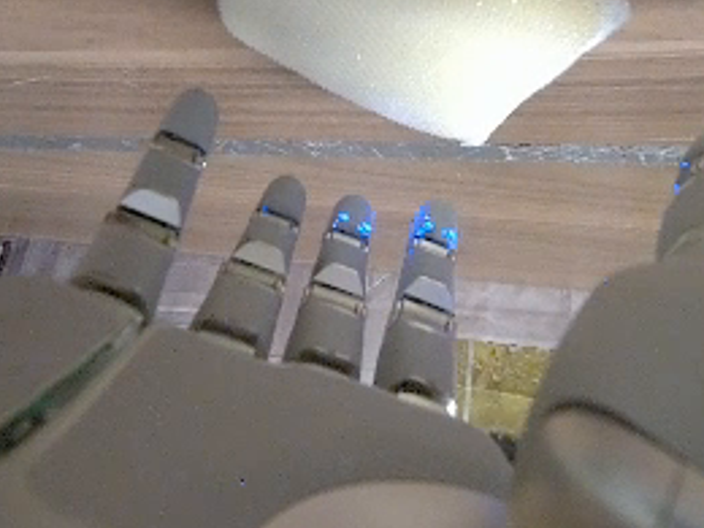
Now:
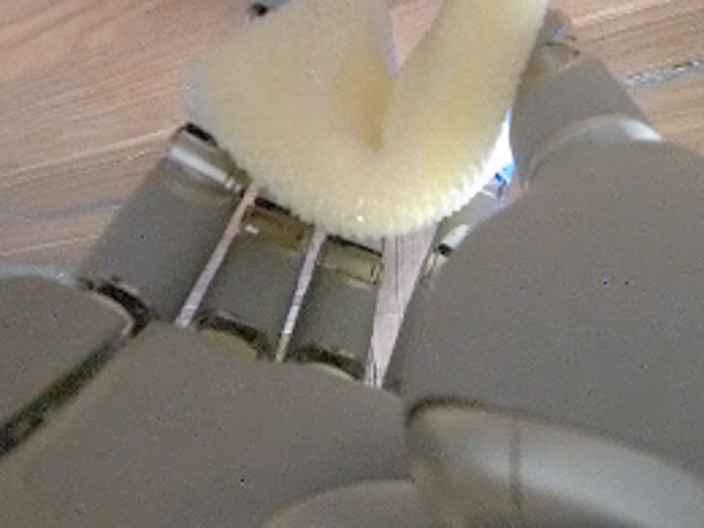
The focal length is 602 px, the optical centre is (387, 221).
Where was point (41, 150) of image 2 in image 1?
out of view
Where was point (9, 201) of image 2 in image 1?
out of view
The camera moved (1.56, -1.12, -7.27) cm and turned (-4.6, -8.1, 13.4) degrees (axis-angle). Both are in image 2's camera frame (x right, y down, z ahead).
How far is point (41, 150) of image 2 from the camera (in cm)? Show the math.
Same point in image 1: out of view, so can't triangulate
Depth ≈ 36.3 cm
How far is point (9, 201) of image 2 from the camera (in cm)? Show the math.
Same point in image 1: out of view, so can't triangulate
Depth ≈ 46.5 cm
